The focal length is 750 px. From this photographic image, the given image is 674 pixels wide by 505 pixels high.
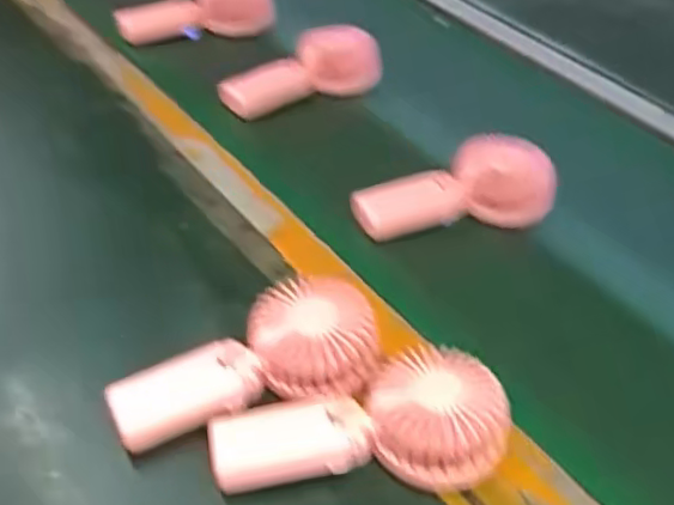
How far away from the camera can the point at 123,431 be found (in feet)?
1.540

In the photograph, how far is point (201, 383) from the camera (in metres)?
0.487

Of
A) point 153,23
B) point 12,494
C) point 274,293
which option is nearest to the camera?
point 12,494

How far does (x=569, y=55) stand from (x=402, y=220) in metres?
0.377

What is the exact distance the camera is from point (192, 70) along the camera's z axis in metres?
0.917

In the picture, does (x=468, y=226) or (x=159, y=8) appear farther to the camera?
(x=159, y=8)

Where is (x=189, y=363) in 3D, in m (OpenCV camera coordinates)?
(-0.097, 0.073, 0.494)

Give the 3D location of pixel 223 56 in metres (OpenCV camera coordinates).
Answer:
(-0.139, -0.240, 0.921)

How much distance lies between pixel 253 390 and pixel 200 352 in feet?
0.144

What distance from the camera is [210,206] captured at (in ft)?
2.153

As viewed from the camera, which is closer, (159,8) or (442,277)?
(442,277)

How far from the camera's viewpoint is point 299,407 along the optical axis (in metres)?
0.473

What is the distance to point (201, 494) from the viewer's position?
1.489ft

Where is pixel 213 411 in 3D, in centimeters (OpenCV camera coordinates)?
(-7.9, 10.2, 48.1)

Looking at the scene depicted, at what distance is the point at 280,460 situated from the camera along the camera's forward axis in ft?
1.492

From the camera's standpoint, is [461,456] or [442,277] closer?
[461,456]

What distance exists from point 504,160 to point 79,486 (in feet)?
1.418

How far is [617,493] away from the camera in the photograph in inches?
20.13

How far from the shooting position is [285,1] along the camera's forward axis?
1078 millimetres

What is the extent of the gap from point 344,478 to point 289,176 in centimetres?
43.7

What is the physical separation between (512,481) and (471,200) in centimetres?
27.6

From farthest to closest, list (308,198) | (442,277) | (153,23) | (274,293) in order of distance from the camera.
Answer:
(153,23), (308,198), (442,277), (274,293)

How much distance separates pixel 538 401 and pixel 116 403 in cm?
29.6
